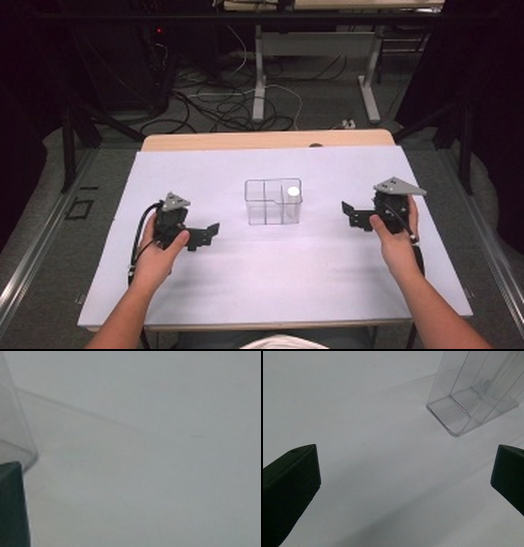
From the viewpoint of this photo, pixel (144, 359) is 318 mm away.
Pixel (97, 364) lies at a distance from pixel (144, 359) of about 38 mm.
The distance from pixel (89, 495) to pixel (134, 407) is 79 mm.
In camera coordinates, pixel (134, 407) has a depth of 277 mm.
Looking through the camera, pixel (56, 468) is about 243 mm away.
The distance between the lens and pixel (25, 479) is 239 mm.
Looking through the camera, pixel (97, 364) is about 318 mm away.
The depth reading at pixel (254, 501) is 213 mm.
